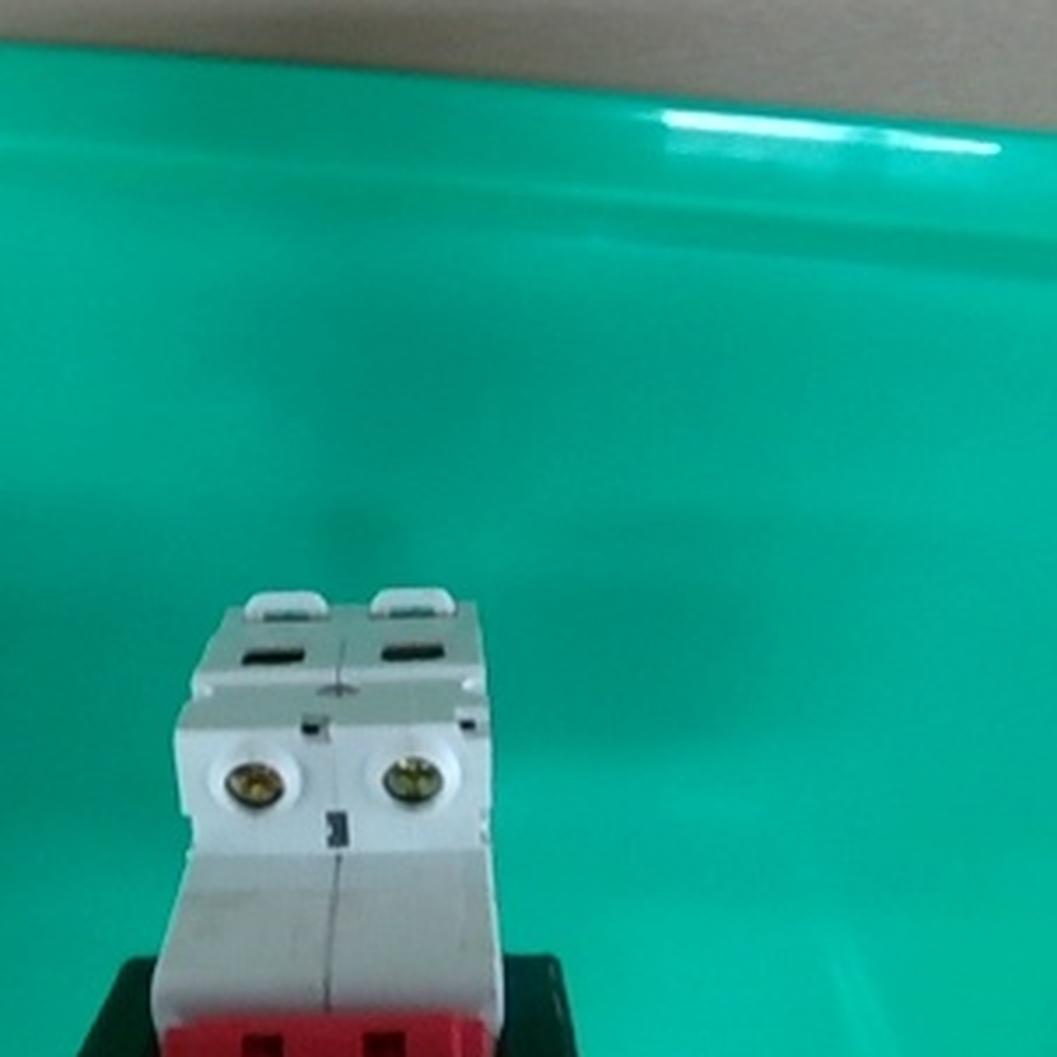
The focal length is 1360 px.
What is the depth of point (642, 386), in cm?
23.2
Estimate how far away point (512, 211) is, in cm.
22.2
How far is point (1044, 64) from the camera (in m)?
0.21
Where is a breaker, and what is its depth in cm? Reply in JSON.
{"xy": [330, 974], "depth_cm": 14.1}
